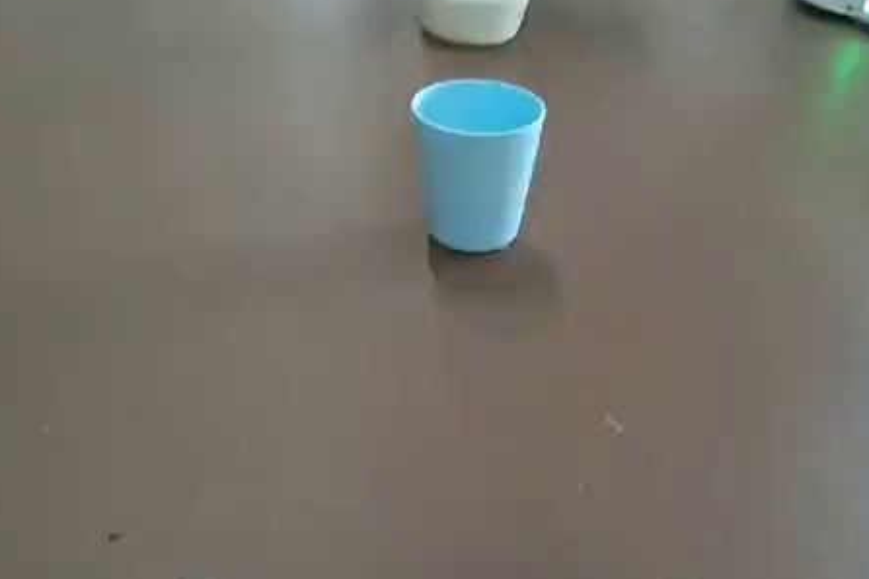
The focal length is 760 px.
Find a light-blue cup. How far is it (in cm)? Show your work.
Location: (474, 162)
Edges: (478, 80), (478, 252)
Span in pixels = 252 - 80 = 172 px
Actual span ≈ 10.2 cm
Depth = focal length × actual span / span in pixels = 760 × 10.2 / 172 = 45.1 cm
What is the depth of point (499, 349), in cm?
40.4
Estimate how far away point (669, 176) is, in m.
0.57
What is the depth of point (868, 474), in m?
0.36
